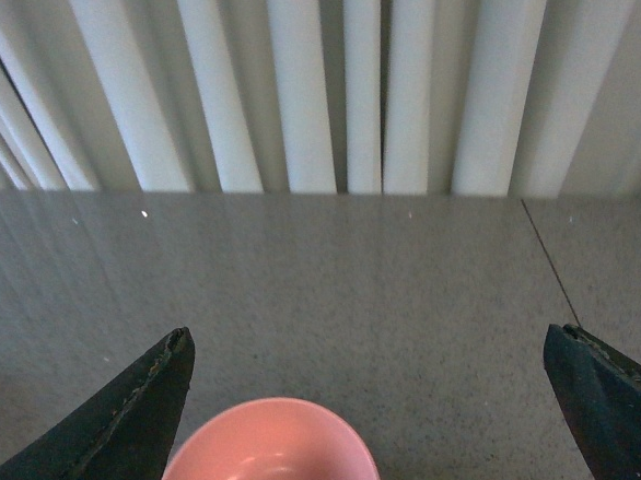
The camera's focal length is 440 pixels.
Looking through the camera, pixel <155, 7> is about 514 mm away.
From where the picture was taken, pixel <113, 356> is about 411 mm away.
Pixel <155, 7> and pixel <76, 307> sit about 360 mm from each other.
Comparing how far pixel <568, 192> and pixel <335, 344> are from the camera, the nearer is pixel <335, 344>.
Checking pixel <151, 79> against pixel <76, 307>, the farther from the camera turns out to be pixel <151, 79>.
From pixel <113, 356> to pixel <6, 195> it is 431 mm.
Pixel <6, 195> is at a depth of 672 mm.
